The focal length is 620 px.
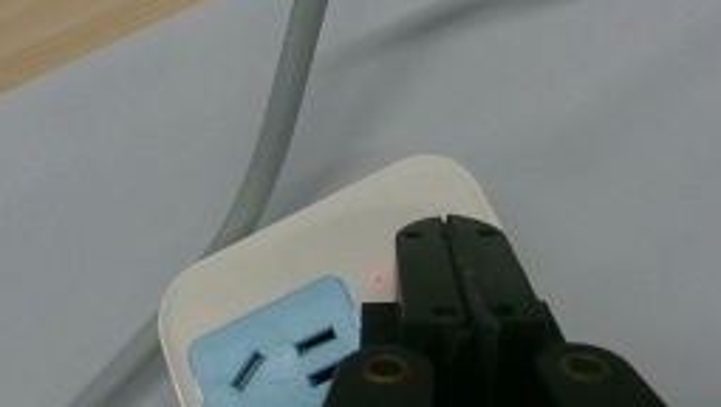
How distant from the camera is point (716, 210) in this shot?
13.2 centimetres

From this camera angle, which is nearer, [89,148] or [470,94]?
[470,94]

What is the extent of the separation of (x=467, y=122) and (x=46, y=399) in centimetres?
12.9

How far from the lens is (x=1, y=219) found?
180mm

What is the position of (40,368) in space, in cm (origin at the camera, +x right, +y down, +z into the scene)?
(-8.3, 4.3, 16.3)

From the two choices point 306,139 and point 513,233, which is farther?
point 306,139

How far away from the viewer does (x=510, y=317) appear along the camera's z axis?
7.5 centimetres

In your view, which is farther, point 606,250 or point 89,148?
point 89,148

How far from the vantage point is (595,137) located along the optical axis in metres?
0.144

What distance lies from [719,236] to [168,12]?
18.4cm

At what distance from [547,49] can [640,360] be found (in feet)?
0.257

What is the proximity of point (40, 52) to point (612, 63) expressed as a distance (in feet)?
0.632

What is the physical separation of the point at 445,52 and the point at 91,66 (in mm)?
106

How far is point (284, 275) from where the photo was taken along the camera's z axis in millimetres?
122

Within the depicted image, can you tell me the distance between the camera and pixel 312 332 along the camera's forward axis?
117 millimetres

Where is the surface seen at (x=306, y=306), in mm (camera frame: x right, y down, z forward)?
(-10, 20, 119)

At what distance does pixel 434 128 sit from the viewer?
0.508 ft

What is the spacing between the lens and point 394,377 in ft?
0.230

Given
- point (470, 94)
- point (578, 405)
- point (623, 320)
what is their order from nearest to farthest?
point (578, 405) → point (623, 320) → point (470, 94)

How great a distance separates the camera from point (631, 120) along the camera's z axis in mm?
143

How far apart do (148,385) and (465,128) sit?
4.00 inches

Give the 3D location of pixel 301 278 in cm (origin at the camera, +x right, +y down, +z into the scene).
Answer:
(-1.1, 1.5, 12.1)

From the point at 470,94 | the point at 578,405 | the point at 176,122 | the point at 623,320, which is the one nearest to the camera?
the point at 578,405
